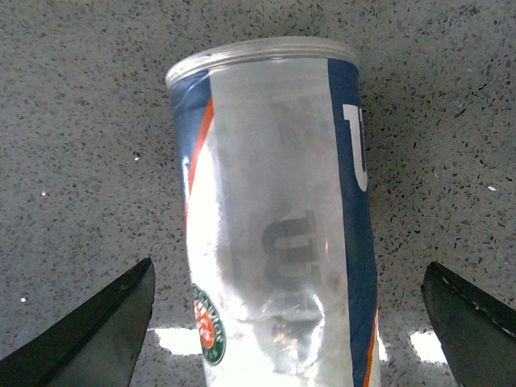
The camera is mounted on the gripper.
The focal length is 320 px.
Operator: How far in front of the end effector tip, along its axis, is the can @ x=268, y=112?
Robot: 2.2 centimetres
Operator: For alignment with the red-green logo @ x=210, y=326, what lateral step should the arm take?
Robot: 2.5 centimetres to the left
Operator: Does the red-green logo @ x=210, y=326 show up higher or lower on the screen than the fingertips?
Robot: lower
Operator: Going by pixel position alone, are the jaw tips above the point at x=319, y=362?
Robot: yes
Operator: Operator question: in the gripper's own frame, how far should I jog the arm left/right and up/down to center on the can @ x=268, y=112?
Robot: 0.5 centimetres to the left; 4.3 centimetres up
